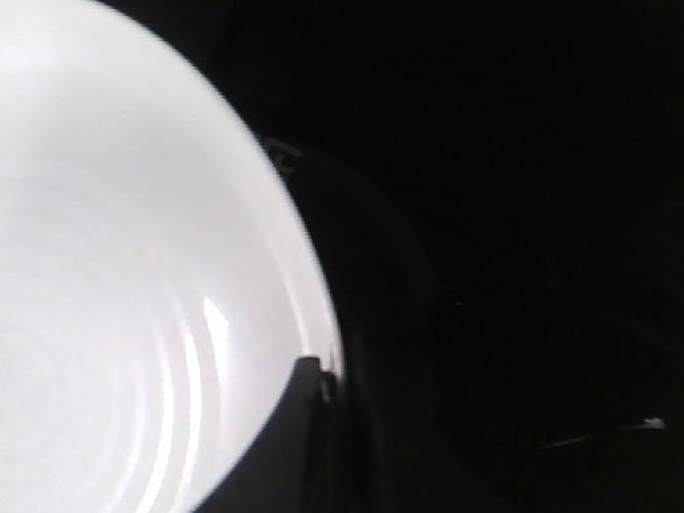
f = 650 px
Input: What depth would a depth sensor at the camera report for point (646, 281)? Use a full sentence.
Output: The camera is separated from point (646, 281) by 18.4 centimetres.
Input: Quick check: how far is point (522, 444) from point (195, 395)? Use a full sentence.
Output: The segment joining point (522, 444) and point (195, 395) has a length of 9.9 centimetres.
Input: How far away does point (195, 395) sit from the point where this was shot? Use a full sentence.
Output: Point (195, 395) sits 14.0 centimetres from the camera.
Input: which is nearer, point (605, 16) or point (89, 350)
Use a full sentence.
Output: Depth-wise, of point (605, 16) and point (89, 350), the nearer is point (89, 350).
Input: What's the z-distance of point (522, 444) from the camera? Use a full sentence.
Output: The depth of point (522, 444) is 19.0 centimetres.
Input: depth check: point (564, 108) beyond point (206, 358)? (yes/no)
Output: Yes
